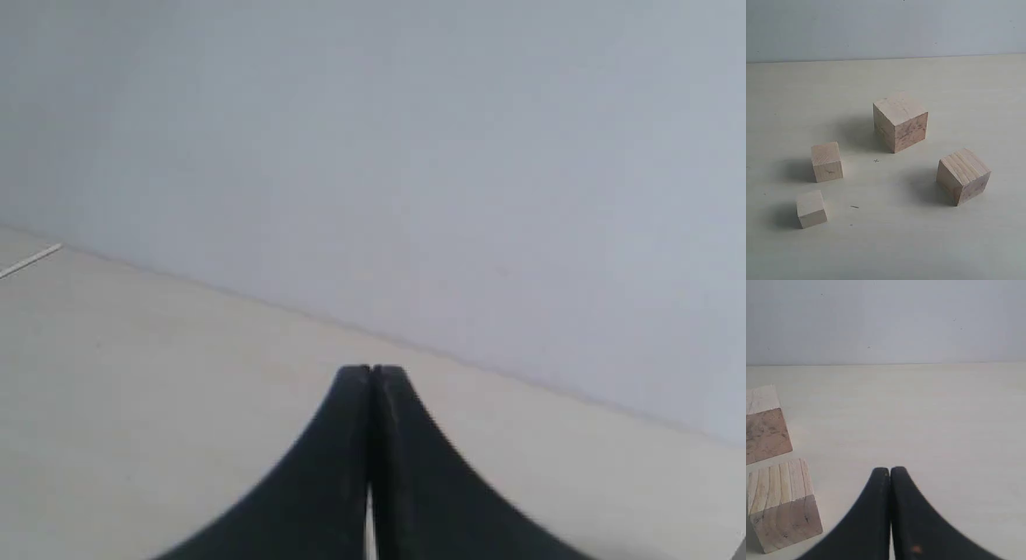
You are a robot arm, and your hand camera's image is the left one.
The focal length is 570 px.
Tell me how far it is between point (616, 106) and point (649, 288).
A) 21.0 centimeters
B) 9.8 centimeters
A
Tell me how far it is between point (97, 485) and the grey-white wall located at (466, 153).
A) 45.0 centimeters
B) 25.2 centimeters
A
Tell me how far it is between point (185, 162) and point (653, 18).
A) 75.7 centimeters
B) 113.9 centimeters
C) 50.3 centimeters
C
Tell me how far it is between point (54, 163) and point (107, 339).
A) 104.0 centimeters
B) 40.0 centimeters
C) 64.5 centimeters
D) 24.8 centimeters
D
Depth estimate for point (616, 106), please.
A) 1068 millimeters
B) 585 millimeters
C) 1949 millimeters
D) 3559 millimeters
B
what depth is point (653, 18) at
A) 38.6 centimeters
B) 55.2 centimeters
B
